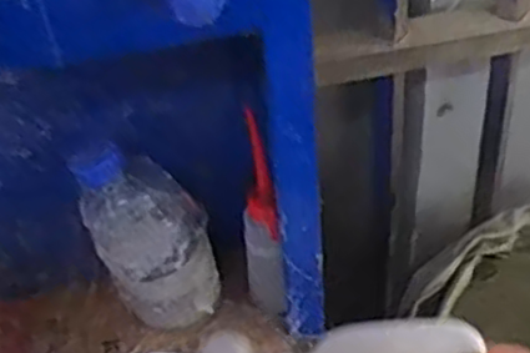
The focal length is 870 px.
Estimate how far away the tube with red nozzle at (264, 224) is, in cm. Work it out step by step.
Edge pixels: (248, 107), (270, 315)
Physical size ≈ 16.4 cm
Size in the image = √((270 − 248)² + (315 − 107)²) = 209 px
Distance = focal length × physical size ÷ size in the image = 870 × 16.4 ÷ 209 = 68.3 cm
